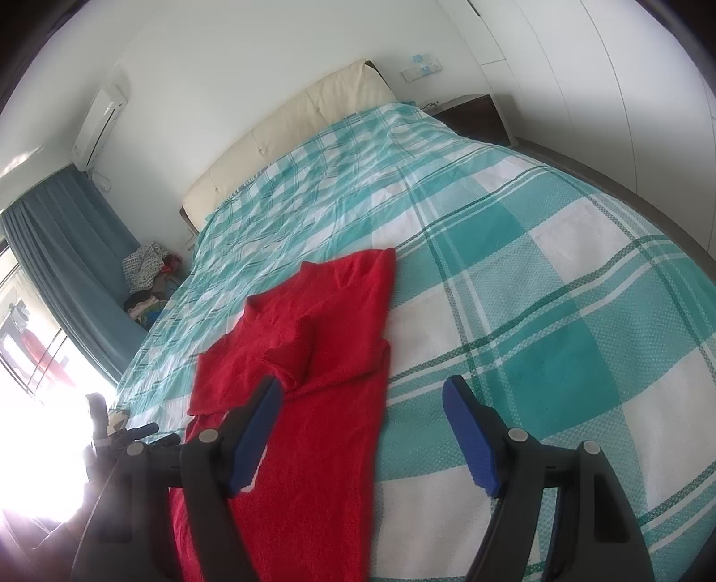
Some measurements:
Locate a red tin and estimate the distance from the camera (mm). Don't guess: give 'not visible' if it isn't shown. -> not visible
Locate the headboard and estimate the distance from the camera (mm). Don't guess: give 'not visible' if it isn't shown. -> (286, 134), 1341 mm
